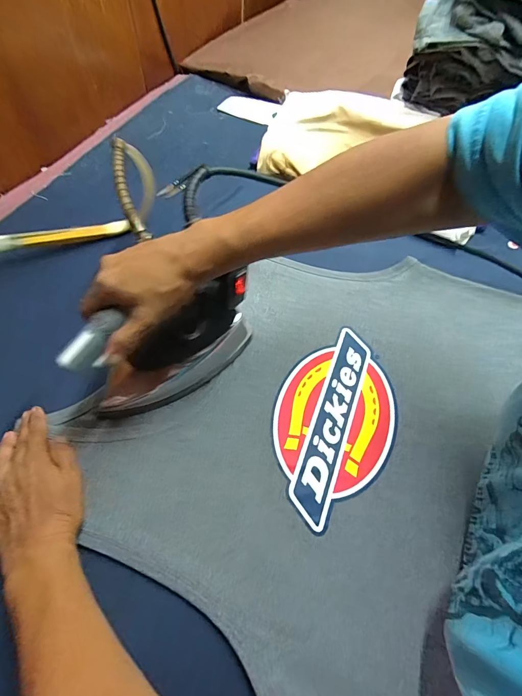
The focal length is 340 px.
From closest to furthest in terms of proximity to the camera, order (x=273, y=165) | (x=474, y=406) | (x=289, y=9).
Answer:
(x=474, y=406) < (x=273, y=165) < (x=289, y=9)

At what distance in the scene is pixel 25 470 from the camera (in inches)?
12.03

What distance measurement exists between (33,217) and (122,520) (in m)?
0.473

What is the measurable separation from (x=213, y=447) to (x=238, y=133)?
1.952ft

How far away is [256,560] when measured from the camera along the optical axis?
324mm

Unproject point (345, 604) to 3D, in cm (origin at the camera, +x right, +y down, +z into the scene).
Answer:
(7.6, 23.1, 31.0)

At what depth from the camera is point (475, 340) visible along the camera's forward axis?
0.458 meters

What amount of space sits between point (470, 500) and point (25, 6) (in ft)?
2.724

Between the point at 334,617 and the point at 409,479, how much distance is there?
0.149 meters

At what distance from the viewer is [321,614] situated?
30.5cm

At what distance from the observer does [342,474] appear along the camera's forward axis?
1.199 feet

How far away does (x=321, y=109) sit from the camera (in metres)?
0.633

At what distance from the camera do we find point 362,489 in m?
0.358

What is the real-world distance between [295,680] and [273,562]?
3.26 inches

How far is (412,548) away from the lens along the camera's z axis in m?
0.334

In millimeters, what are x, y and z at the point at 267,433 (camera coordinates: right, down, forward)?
(7, 95, 381)

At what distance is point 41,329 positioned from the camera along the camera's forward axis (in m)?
0.492

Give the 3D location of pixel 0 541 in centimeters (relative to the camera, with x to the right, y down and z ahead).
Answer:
(-21.5, 16.0, 28.5)

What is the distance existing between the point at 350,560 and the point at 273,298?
31.3cm

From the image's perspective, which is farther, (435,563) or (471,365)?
(471,365)

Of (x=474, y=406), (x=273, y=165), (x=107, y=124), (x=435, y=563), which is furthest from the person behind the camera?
(x=107, y=124)

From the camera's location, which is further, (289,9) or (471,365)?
(289,9)

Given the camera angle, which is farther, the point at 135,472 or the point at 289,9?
the point at 289,9
